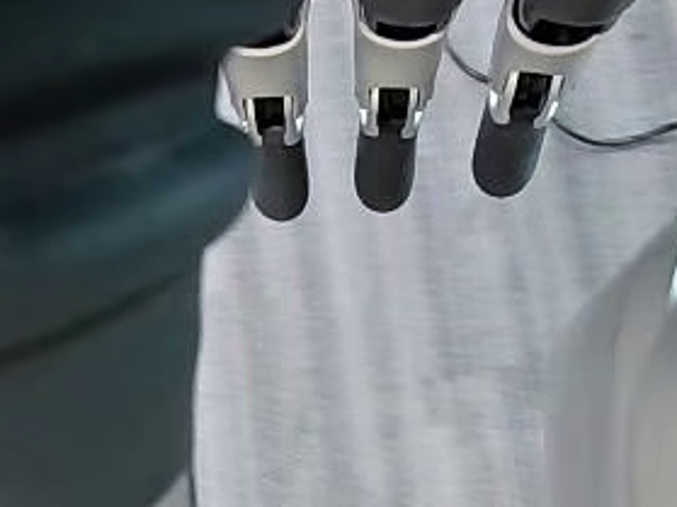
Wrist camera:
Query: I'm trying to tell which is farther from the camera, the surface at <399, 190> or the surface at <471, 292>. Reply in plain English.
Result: The more distant is the surface at <471, 292>.
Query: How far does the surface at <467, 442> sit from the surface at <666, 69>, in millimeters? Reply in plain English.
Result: Around 339mm.
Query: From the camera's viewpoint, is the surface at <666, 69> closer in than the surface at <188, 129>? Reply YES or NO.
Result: NO
